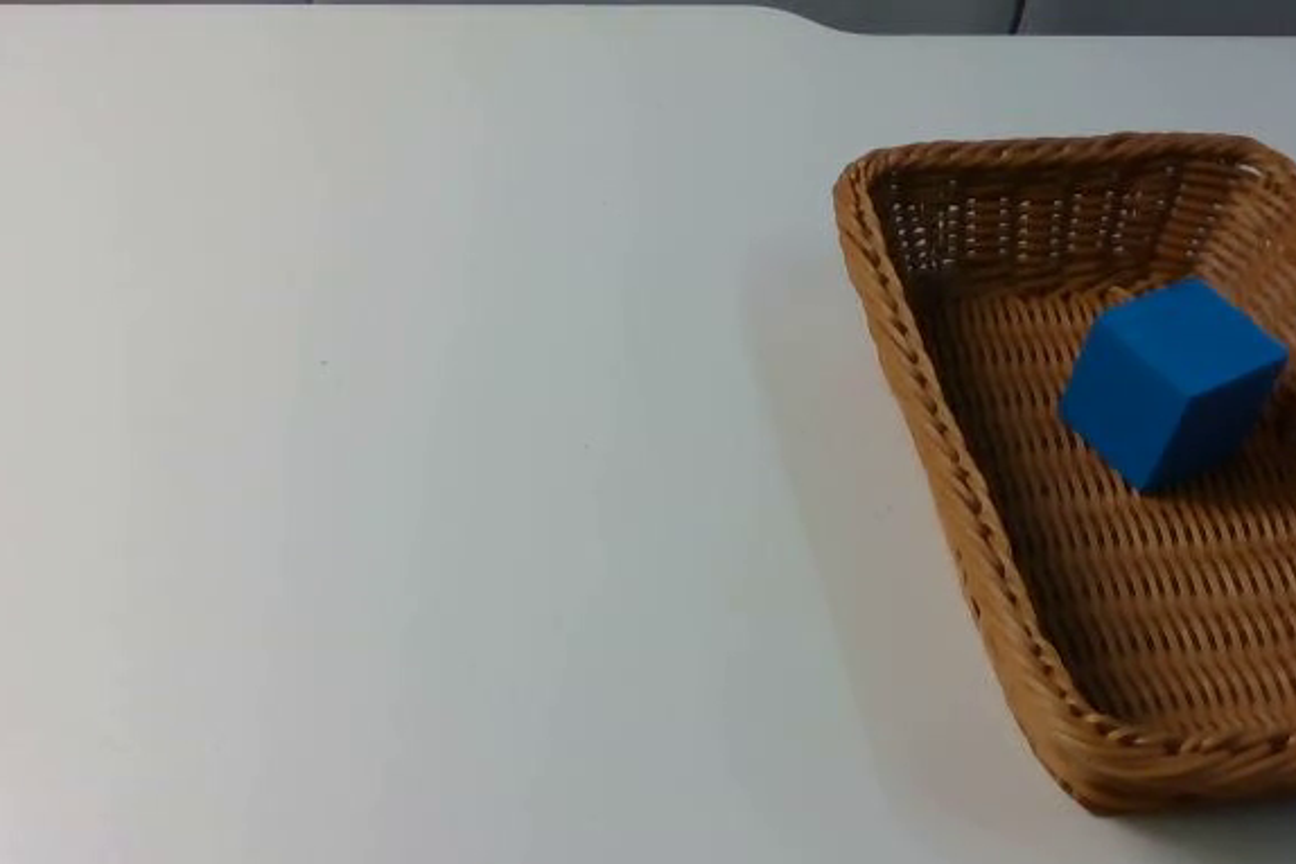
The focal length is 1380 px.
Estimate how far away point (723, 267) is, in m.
0.618
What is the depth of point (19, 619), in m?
0.483
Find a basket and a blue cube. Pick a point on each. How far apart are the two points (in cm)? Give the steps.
Basket: pixel (965, 519), depth ≈ 44.7 cm
Blue cube: pixel (1168, 380), depth ≈ 48.8 cm
Difference in the image plane ≈ 9.5 cm
Depth difference = 48.8 - 44.7 = 4.1 cm
Straight-line distance = √(difference in the image plane² + depth difference²) = √(9.5² + 4.1²) = 10.3 cm
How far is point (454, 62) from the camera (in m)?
0.714
